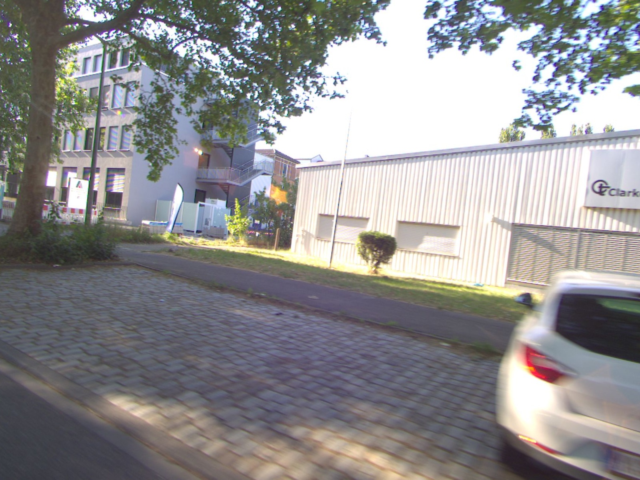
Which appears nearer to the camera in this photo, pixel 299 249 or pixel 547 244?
pixel 547 244

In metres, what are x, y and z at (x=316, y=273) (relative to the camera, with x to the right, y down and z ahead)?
(-0.10, 1.02, 12.71)

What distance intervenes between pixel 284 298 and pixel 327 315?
134 cm

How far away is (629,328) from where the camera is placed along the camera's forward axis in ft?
7.44

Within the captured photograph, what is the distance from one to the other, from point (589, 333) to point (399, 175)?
55.5 ft

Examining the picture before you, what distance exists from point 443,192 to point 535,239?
14.0ft

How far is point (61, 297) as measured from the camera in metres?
6.64

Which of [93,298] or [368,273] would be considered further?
[368,273]

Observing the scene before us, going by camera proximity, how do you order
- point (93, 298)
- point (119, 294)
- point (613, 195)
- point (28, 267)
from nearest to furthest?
point (93, 298)
point (119, 294)
point (28, 267)
point (613, 195)

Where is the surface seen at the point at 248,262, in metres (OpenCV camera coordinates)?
(-2.45, 0.74, 13.57)

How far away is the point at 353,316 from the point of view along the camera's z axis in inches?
273

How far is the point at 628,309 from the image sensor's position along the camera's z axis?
237 centimetres

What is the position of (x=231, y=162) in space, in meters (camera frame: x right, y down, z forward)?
(-7.85, -6.64, 35.60)

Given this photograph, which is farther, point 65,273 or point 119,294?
point 65,273

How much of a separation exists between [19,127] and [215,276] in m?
17.2

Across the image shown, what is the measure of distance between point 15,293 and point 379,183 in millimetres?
15334

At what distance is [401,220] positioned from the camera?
18591mm

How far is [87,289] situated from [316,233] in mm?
14377

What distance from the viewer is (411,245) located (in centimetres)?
1830

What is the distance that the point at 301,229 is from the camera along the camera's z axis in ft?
71.1

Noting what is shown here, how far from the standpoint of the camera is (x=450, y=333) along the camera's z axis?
6.40 m

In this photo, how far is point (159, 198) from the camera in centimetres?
3286

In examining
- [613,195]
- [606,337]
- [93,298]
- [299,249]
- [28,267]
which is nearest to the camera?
[606,337]
